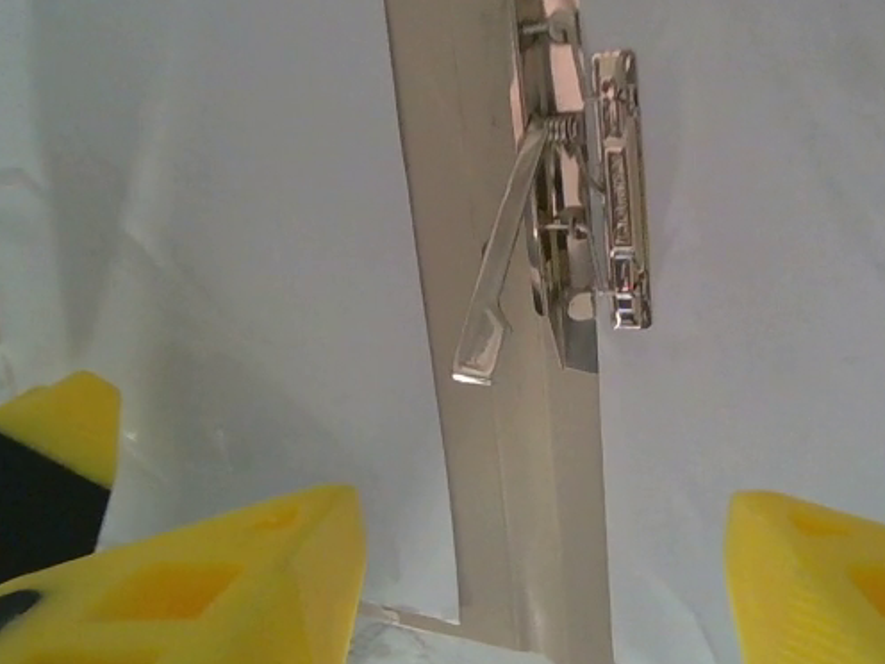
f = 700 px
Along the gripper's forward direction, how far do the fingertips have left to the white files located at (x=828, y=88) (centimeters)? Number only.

8.8

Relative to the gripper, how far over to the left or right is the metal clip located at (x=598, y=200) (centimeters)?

right: 1.3

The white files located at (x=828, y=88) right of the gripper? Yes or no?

yes

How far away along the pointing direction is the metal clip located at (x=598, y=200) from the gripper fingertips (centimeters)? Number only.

10.0

